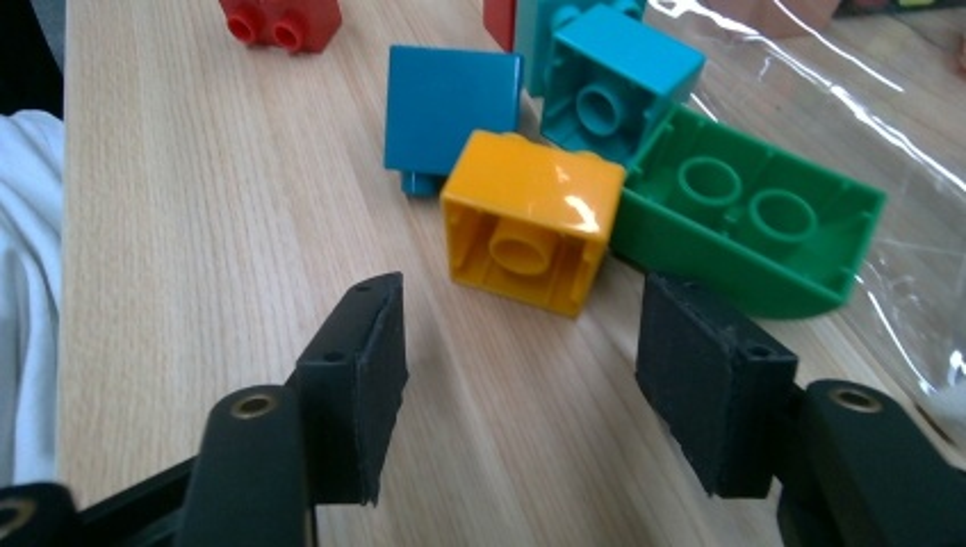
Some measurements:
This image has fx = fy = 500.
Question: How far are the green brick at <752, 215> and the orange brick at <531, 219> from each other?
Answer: Best guess: 4.6 cm.

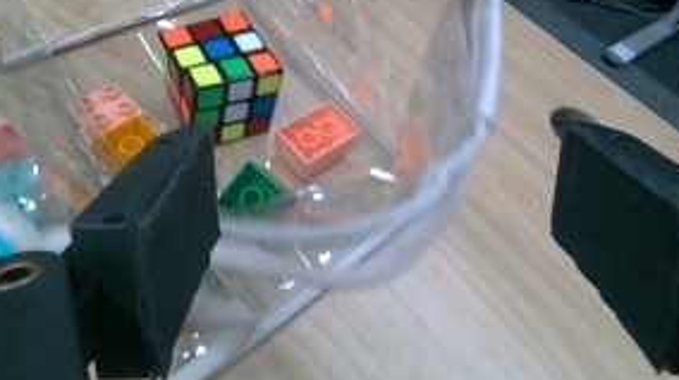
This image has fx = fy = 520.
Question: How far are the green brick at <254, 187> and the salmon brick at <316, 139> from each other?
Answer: Best guess: 5.4 cm.

